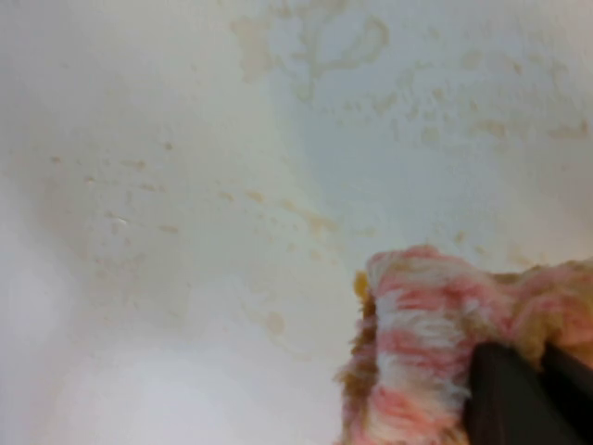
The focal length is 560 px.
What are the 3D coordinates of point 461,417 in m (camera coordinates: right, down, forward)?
(0.033, 0.036, 0.108)

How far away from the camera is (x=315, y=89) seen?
0.791ft

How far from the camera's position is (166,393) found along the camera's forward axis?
27.3cm

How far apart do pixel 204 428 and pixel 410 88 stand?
0.178 metres

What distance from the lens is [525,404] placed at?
87 mm

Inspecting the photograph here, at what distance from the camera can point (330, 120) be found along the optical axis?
0.239m

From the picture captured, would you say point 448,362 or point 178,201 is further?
point 178,201

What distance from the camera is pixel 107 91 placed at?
29.0 centimetres

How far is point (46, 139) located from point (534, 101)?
0.244 m

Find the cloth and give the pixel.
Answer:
(426, 315)

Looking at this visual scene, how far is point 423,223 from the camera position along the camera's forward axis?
0.733 feet

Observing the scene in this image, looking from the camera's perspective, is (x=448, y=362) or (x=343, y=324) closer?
(x=448, y=362)

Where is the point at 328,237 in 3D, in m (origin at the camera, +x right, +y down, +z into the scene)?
(0.017, 0.004, 0.238)

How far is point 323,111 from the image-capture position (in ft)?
0.786

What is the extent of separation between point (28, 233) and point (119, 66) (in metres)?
0.107

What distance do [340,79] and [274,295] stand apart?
97mm

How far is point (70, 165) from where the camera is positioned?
11.83 inches
